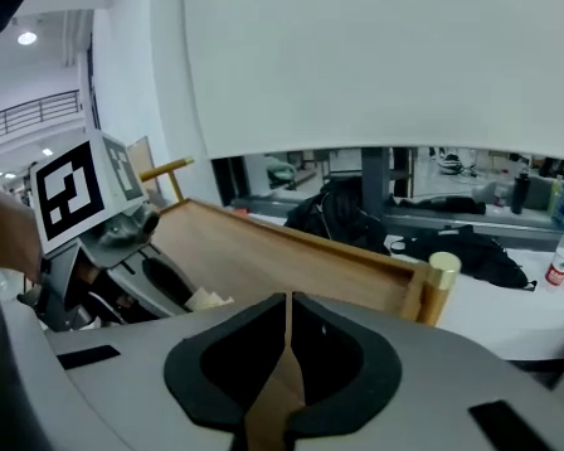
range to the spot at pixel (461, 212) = 0.651 m
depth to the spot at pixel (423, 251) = 0.545 m
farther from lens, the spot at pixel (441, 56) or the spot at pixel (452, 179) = the spot at pixel (452, 179)
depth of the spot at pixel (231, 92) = 0.722 m
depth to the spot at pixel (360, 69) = 0.424 m
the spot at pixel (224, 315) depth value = 0.083 m
